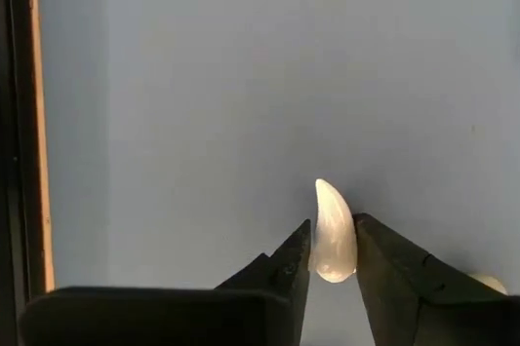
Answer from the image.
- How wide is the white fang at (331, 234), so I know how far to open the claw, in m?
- 0.012 meters
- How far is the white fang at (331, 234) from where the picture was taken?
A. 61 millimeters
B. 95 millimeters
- B. 95 millimeters
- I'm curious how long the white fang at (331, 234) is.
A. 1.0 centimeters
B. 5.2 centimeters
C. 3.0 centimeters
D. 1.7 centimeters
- C. 3.0 centimeters
